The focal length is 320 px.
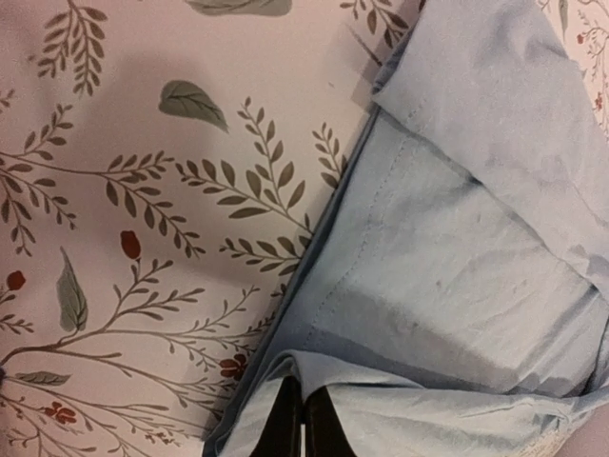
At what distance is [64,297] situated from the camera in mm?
92

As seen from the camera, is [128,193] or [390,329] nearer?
[128,193]

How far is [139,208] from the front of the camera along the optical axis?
3.67 inches

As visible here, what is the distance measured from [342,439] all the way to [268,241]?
0.067 meters

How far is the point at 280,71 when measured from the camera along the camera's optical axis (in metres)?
0.094

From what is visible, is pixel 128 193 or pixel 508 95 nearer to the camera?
pixel 128 193

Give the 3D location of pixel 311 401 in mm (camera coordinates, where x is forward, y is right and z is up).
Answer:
(76, 3, -46)

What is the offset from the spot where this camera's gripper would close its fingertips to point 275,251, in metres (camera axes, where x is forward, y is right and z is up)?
(0.017, -0.009, 0.042)

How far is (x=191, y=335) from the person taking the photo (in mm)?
110

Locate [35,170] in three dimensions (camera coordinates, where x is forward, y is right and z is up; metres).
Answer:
(0.079, -0.085, 0.017)

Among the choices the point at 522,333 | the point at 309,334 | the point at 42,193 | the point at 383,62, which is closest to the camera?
the point at 42,193

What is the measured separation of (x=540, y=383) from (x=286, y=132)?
1.021 feet

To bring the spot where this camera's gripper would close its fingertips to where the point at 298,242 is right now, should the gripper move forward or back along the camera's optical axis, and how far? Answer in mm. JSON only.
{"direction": "forward", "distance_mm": 18}

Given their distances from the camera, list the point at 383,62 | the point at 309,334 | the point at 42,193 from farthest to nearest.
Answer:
the point at 309,334 > the point at 383,62 > the point at 42,193

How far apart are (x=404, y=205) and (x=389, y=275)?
0.029 metres

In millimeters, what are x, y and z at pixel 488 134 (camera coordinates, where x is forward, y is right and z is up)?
(114, 76, 36)

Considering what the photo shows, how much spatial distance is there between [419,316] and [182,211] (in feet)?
0.363

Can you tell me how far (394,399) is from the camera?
14.5 cm

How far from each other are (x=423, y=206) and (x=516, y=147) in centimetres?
5.5

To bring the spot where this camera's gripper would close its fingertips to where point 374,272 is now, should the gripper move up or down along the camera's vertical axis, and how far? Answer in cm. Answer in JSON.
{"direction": "up", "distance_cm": 3.3}

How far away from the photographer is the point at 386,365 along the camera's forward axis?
0.466 ft

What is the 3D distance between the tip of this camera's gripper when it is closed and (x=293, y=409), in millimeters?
22

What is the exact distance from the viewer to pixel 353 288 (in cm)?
12.3

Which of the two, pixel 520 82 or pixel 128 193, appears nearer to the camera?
pixel 128 193

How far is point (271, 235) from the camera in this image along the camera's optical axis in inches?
4.27

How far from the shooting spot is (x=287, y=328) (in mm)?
120

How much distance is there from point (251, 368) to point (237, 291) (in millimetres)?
37
